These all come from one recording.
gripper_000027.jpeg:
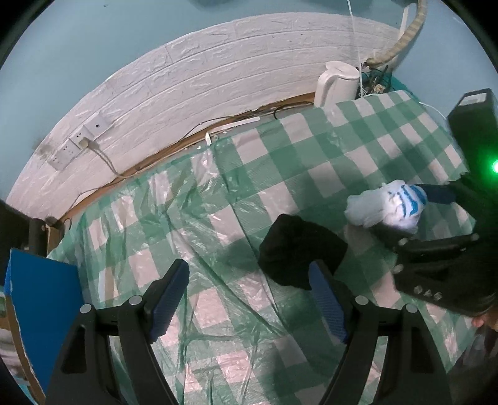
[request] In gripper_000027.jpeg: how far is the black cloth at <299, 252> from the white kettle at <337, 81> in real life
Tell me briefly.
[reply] Close to 0.572 meters.
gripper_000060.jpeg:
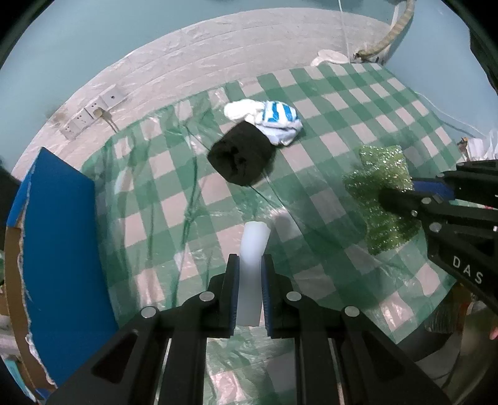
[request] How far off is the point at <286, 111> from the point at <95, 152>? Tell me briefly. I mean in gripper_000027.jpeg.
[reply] Somewhere around 0.772 meters.
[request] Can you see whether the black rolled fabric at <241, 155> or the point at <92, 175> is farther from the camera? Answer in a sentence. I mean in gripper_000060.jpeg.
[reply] The point at <92, 175> is farther.
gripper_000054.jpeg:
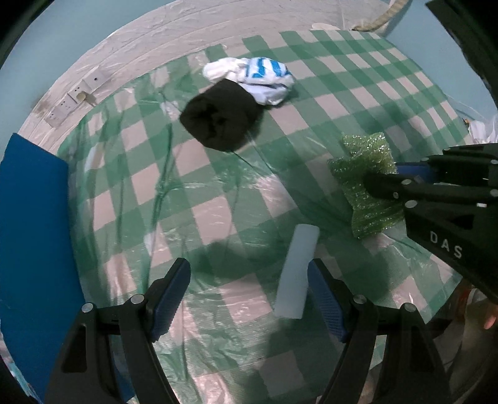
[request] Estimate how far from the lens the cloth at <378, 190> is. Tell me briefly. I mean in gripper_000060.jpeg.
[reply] 0.116 meters, roughly.
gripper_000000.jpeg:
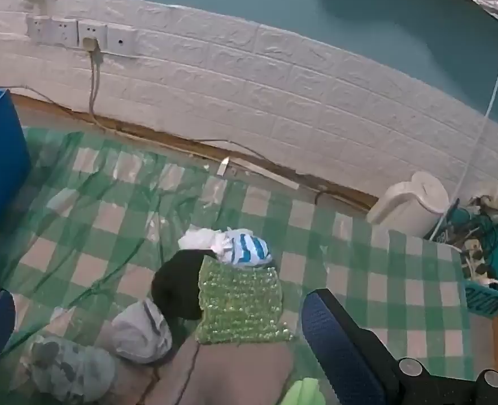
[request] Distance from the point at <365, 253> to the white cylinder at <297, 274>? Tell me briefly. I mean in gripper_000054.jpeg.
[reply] About 0.059 meters, straight-line.
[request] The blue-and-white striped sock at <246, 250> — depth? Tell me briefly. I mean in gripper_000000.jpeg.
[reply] Roughly 0.342 meters from the viewpoint.
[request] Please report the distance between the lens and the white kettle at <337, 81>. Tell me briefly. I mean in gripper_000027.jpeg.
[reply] Somewhere near 0.439 meters.
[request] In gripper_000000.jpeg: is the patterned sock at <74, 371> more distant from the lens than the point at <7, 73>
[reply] no
